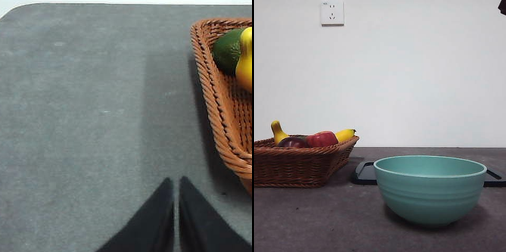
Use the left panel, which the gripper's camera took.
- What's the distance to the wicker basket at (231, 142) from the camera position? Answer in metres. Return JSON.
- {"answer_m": 0.224}
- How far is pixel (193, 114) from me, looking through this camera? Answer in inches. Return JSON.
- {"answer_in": 14.4}
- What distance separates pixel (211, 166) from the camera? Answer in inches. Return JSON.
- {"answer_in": 11.7}
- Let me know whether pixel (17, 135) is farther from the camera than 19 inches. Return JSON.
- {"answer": false}
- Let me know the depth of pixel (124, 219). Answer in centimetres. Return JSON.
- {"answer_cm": 26.2}
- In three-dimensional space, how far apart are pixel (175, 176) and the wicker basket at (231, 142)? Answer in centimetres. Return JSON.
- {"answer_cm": 8.0}
